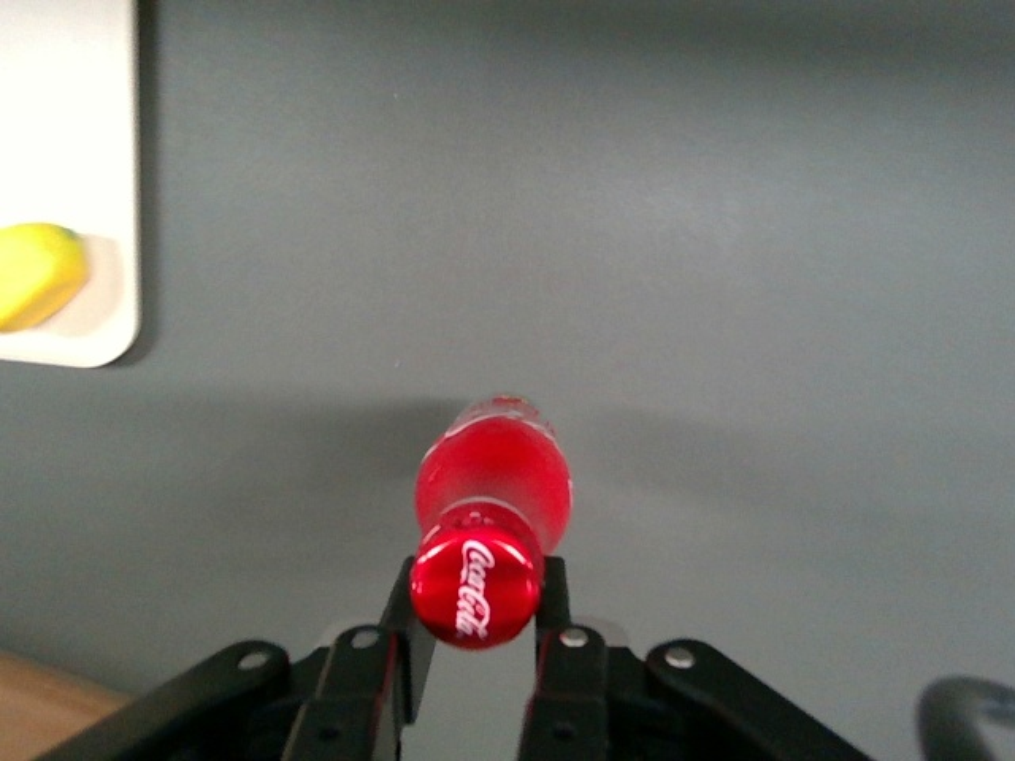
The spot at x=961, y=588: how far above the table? 0.0 centimetres
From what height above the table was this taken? 41.1 centimetres
